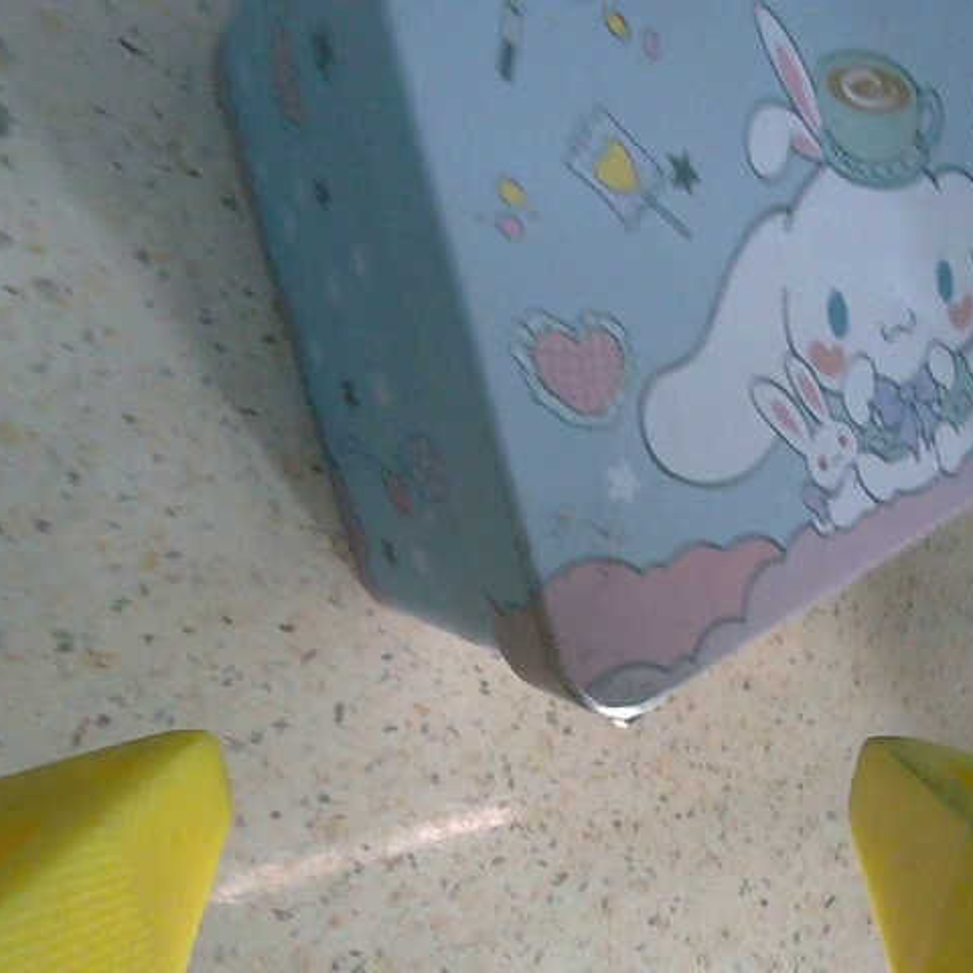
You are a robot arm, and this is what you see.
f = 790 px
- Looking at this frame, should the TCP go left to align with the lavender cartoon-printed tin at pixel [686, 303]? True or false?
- false
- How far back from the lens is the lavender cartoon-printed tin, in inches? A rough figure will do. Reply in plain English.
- Its depth is about 5 in.
